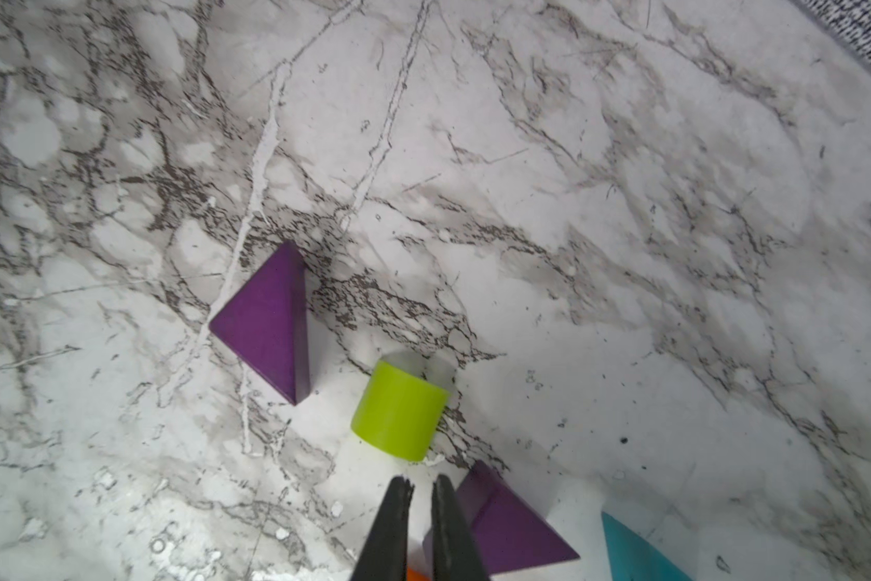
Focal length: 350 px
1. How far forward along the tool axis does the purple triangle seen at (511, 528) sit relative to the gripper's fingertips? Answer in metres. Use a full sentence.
Along the gripper's pointing direction, the purple triangle seen at (511, 528) lies ahead of the fingertips by 0.019 metres.
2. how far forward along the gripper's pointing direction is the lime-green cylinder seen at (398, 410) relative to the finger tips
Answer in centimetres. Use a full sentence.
In the gripper's forward direction, the gap from the tips to the lime-green cylinder seen at (398, 410) measures 4.4 centimetres.
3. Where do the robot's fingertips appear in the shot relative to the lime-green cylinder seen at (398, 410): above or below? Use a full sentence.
In the shot, the robot's fingertips are below the lime-green cylinder seen at (398, 410).
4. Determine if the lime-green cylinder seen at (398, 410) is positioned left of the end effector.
Yes.
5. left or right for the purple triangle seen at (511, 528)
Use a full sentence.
From the hand's current position, the purple triangle seen at (511, 528) is to the right.
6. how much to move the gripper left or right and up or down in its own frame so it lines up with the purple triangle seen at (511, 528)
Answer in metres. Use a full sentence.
Aligning the claw with the purple triangle seen at (511, 528) in the gripper's frame takes 0.032 metres to the right and 0.039 metres down.
